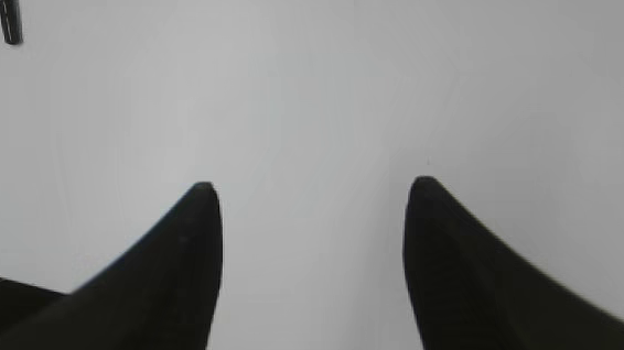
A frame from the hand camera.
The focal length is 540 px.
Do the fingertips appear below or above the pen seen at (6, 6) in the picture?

The fingertips appear below the pen seen at (6, 6) in the picture.

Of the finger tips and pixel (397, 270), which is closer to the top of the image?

The finger tips are closer to the top edge than pixel (397, 270).

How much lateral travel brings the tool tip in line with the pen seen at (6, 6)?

It's 18.3 cm left.

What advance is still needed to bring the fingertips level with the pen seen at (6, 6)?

Something like 23.2 cm.

